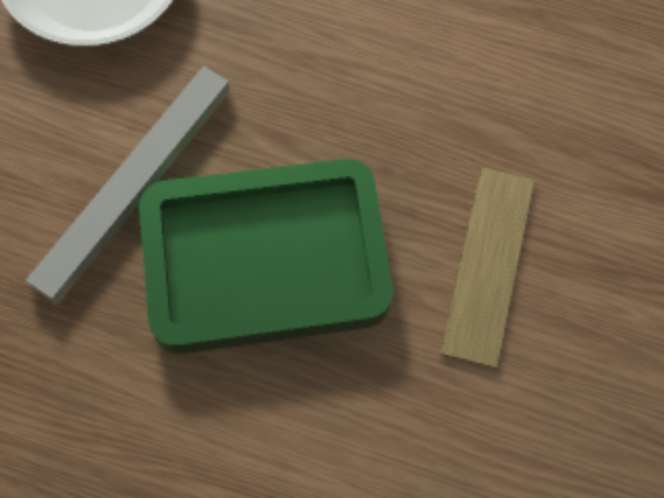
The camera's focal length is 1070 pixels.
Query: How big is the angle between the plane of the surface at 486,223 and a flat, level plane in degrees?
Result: 0
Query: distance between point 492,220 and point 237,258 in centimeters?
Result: 12
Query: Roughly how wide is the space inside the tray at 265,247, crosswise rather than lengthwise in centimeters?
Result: 6
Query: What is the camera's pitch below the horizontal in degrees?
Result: 72
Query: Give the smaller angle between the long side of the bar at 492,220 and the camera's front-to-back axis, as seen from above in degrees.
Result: 10
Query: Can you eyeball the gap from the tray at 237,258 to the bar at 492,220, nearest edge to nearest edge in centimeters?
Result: 3
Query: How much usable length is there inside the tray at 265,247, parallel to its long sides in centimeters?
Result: 9
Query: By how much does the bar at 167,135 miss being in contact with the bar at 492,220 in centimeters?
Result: 13
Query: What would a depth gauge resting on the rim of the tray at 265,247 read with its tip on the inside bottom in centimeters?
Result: 1
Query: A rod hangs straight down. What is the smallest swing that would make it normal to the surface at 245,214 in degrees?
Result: 0
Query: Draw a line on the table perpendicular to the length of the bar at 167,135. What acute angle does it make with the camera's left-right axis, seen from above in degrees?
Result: 30
